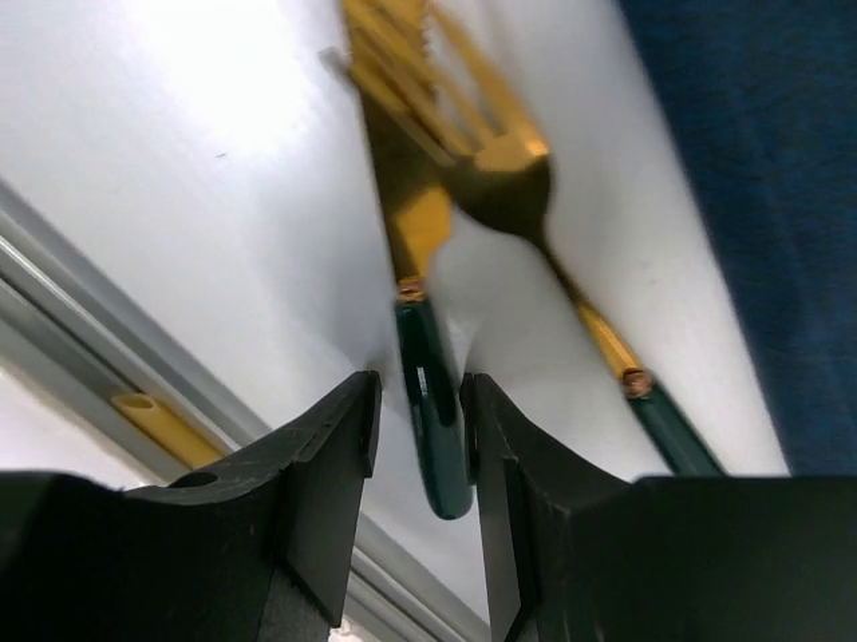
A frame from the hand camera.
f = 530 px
For the silver rail versus the matching fork, the deeper object is the silver rail.
A gripper closing on the green handle needs an opening of about 0.5 inches.
Measured in 3D, the distance from the silver rail near (x=81, y=308) to the matching fork near (x=502, y=187) is 4.8 inches.
